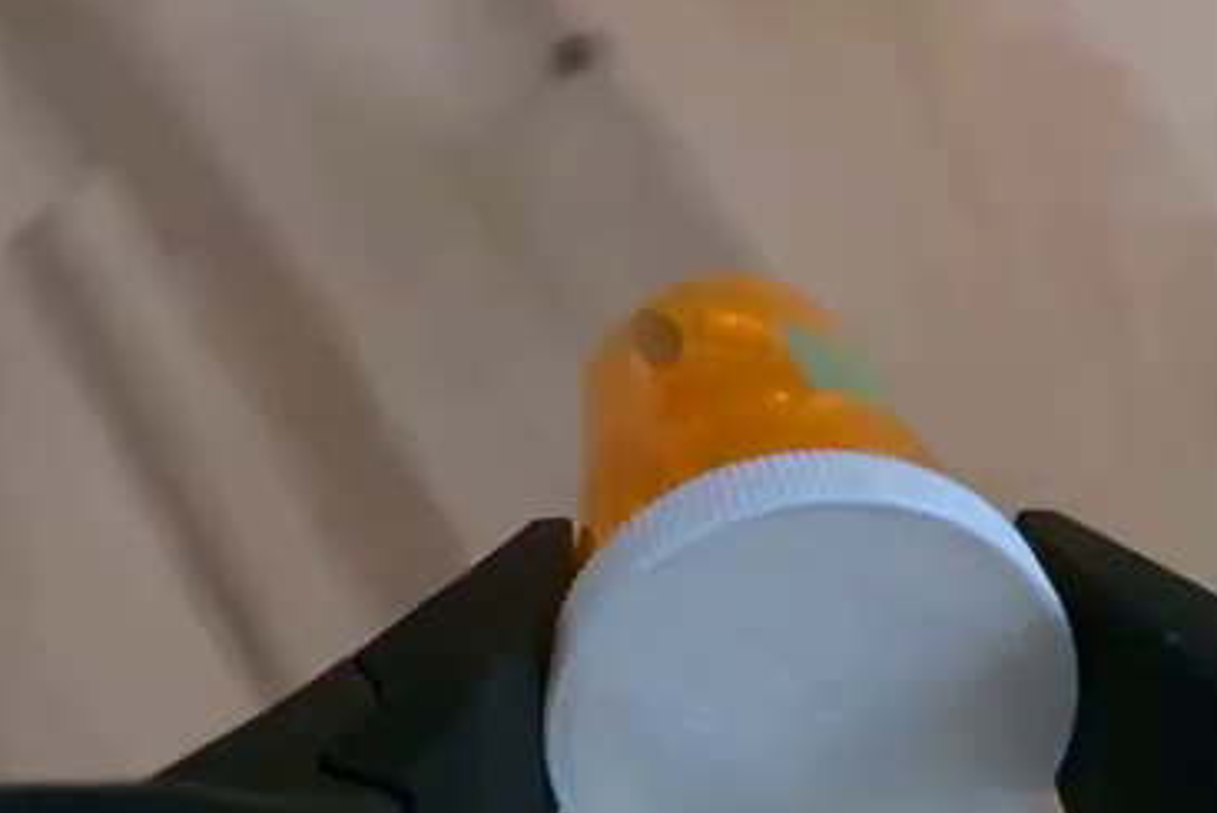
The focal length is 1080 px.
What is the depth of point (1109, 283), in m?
0.342
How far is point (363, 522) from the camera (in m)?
0.357
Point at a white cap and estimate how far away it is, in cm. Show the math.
Position in the image: (810, 678)
Edge pixels: (552, 690), (1072, 690)
Apparent size = 1072 − 552 = 520 px
Physical size ≈ 4.2 cm
Depth = focal length × physical size / apparent size = 1080 × 4.2 / 520 = 8.7 cm
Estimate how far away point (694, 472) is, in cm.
9.1
